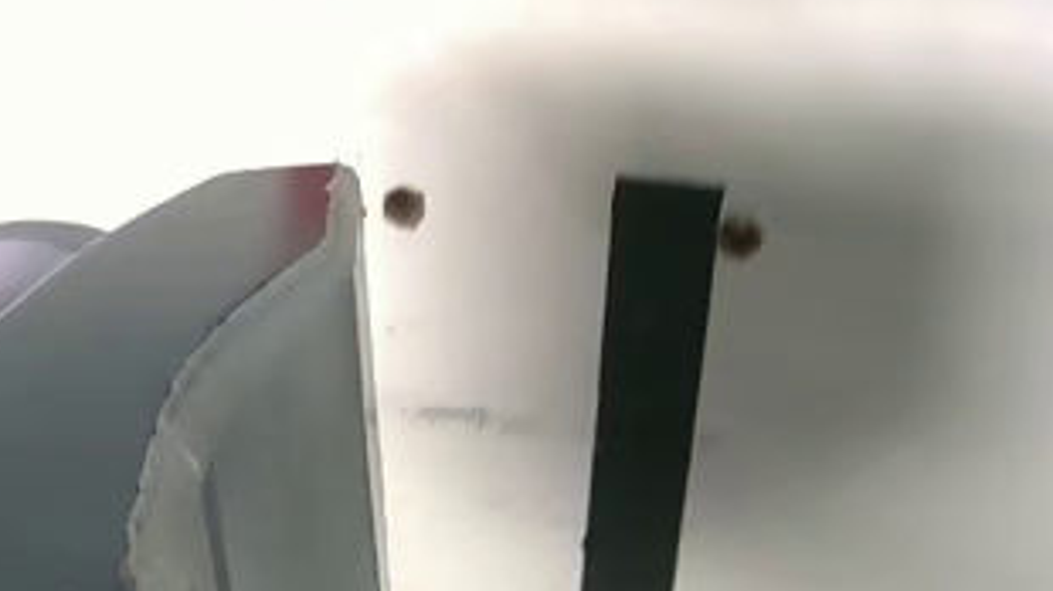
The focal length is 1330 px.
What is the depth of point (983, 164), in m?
0.232
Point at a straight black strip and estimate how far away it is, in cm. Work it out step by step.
Position in the image: (667, 222)
Opposite edges: (597, 438), (692, 448)
Size in pixels = √((692 − 597)² + (448 − 438)²) = 96 px
Actual size ≈ 1.9 cm
Depth = focal length × actual size ÷ size in pixels = 1330 × 1.9 ÷ 96 = 26.3 cm
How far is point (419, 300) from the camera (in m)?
0.273
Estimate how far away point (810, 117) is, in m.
0.235
